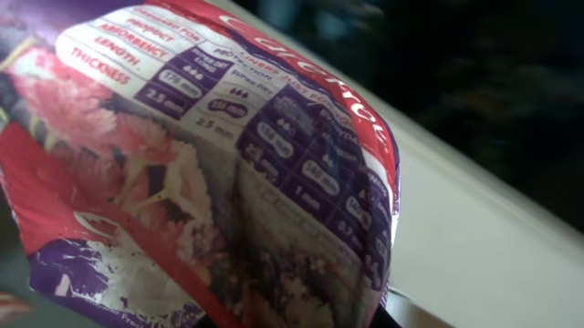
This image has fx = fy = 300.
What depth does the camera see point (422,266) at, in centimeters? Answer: 66.7cm
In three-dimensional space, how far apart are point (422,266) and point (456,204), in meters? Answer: 0.200m
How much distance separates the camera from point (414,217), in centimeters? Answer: 58.8cm
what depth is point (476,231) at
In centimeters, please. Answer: 56.9cm
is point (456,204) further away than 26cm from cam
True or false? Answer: true
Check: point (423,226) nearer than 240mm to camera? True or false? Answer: false
